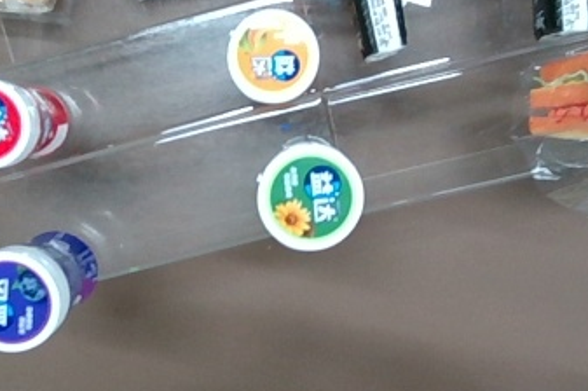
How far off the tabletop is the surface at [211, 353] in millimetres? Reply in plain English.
It's 0 mm up.
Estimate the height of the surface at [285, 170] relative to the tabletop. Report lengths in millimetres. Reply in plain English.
Its height is 232 mm.
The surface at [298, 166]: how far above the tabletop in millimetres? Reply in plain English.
It's 232 mm up.
